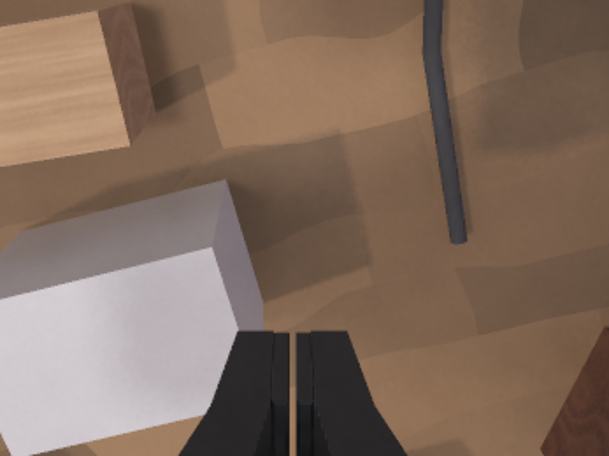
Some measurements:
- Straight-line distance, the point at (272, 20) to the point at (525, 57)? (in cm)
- About 6.5 centimeters.
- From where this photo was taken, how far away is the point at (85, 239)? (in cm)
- About 16.2 centimeters.
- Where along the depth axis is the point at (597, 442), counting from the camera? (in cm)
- About 19.2 centimeters.
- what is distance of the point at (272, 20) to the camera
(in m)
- About 0.165 meters.
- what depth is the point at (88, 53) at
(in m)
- About 0.133 meters.
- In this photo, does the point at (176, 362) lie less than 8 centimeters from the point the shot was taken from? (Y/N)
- N.
